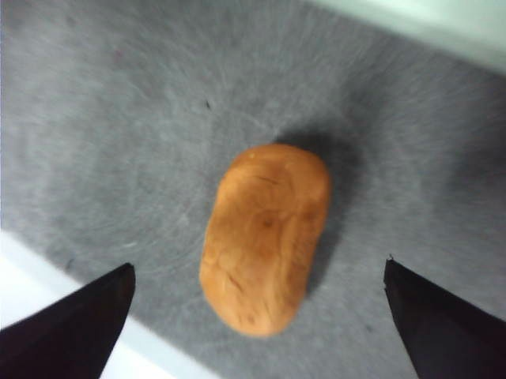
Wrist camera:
Prompt: Is the gripper going to be short of the potato even after moving 5 centimetres in the direction it points?
Response: No.

